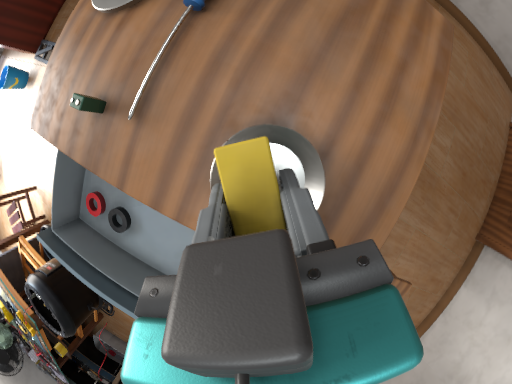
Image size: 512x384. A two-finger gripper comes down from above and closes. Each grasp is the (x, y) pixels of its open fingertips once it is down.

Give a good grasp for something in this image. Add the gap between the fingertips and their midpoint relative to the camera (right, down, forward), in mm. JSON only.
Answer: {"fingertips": [[86, 119], [97, 89]], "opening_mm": 40, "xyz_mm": [-205, -109, 190]}

